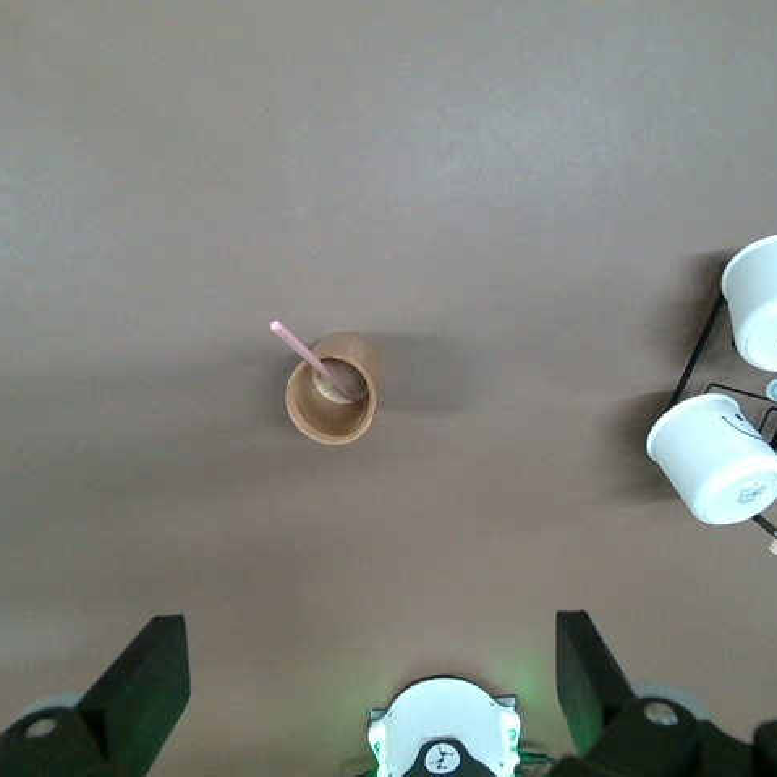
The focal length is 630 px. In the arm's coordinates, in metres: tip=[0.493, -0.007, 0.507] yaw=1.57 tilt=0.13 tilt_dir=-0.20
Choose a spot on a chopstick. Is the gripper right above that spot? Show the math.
Chopstick: at (309, 358)
Going straight down, the gripper lands at: (412, 330)
Gap right in the image ≈ -0.083 m
Gap up in the image ≈ -0.002 m
Image right, in the arm's axes = (cos(yaw), sin(yaw)) = (cos(1.57), sin(1.57)) = (0.001, 1.000)
Image up, in the arm's axes = (-sin(yaw), cos(yaw)) = (-1.000, 0.001)
Move = gap right · image right + gap up · image up = -0.083 · (0.001, 1.000) + (-0.002) · (-1.000, 0.001) = (0.002, -0.083) m
New position = tip + move = (0.493, -0.007) + (0.002, -0.083) = (0.495, -0.090) m
Distance to move = √(0.002² + (-0.083)²) = 0.083 m
Lined up (within 0.02 m)? 0.083 ≥ 0.02, so no
